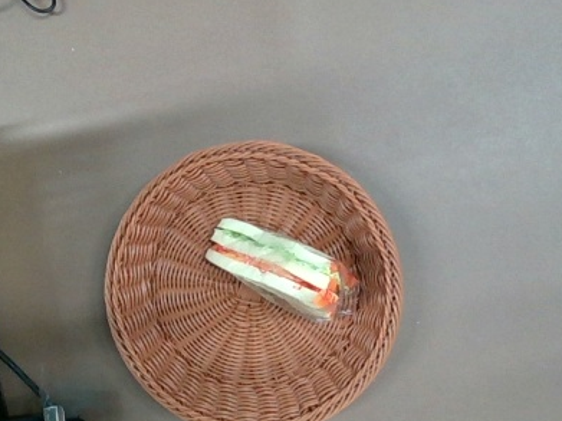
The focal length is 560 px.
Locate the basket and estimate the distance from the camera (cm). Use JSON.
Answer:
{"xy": [138, 331], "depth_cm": 56.2}

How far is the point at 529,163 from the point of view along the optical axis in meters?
0.59

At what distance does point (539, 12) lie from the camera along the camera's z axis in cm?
59.3

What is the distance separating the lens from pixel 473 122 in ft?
1.95

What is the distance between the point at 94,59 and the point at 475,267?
0.46 m

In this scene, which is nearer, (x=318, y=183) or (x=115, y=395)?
(x=318, y=183)

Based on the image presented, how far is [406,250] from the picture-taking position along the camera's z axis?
0.59 meters

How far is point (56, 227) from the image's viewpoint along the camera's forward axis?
600 mm

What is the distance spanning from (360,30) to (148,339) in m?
0.39

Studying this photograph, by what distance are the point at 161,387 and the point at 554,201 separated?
0.45 m

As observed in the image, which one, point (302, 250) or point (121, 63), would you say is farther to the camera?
point (121, 63)

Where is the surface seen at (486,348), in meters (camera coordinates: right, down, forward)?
(0.217, 0.147, 0.594)

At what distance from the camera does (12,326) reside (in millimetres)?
601

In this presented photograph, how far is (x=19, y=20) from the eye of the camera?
60.2cm

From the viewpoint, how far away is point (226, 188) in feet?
1.91

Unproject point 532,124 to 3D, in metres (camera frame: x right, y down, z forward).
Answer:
(0.254, -0.086, 0.594)

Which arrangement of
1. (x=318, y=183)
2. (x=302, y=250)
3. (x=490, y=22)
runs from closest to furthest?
1. (x=302, y=250)
2. (x=318, y=183)
3. (x=490, y=22)

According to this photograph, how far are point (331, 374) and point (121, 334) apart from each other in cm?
21.8
